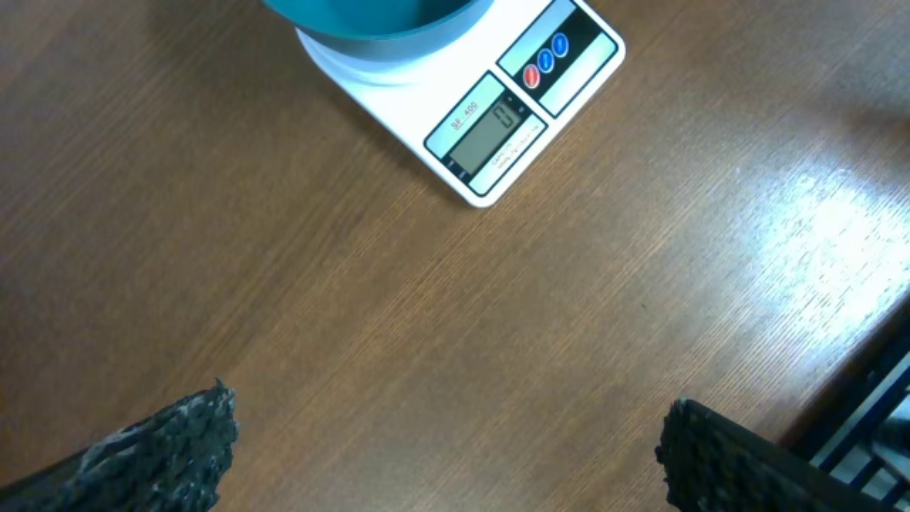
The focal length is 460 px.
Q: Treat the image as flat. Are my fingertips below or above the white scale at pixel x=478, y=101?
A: Below
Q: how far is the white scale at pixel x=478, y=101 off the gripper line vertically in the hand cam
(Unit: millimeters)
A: 29 millimeters up
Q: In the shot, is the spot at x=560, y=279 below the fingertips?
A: No
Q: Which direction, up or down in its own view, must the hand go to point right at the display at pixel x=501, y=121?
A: Up
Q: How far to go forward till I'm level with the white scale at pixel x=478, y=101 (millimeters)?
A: 252 millimeters
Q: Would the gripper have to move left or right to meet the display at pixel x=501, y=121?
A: Right
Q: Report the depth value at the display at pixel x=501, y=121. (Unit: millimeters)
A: 310 millimeters
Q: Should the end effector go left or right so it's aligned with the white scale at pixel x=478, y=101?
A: Right
